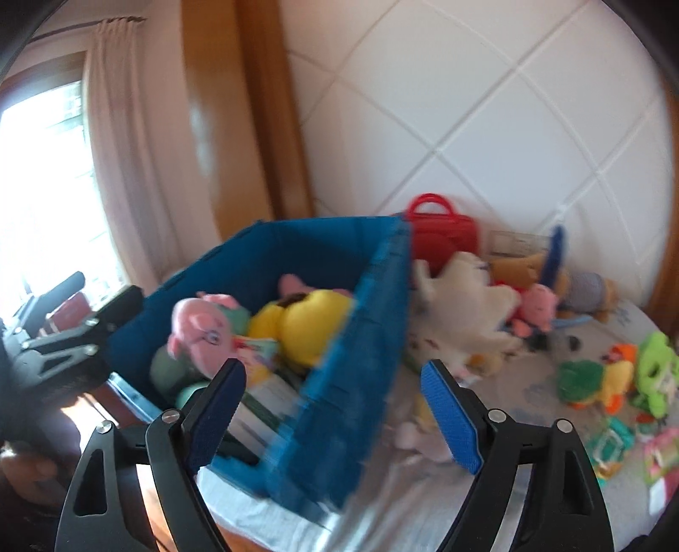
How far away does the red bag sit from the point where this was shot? 67.7 centimetres.
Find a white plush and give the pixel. (462, 305)
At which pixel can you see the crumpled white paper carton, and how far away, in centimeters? Not in view.
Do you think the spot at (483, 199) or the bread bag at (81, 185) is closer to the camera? Not in the image.
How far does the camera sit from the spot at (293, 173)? 79.5 centimetres.
